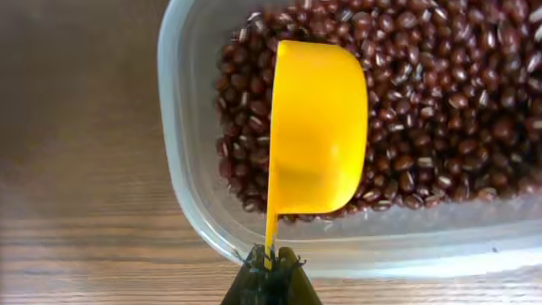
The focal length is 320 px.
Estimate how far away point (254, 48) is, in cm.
13.5
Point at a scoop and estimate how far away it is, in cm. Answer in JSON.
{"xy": [320, 93], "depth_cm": 10.1}
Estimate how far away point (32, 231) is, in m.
0.213
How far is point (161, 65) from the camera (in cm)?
11.5
